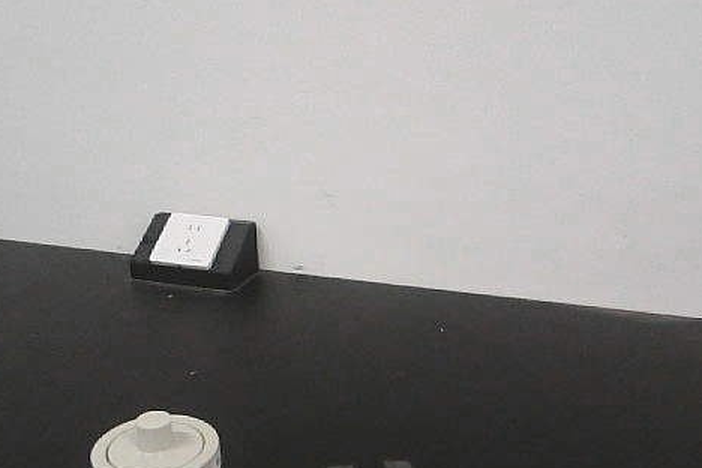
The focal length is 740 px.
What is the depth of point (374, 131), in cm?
90.2
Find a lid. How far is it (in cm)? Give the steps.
Pixel: (158, 458)
Endpoints: (90, 458), (219, 458)
Apparent size = 219 − 90 = 129 px
Actual size ≈ 8.0 cm
Distance from the camera = focal length × actual size / apparent size = 740 × 8.0 / 129 = 45.9 cm
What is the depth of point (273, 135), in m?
0.941
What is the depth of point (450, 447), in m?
0.633
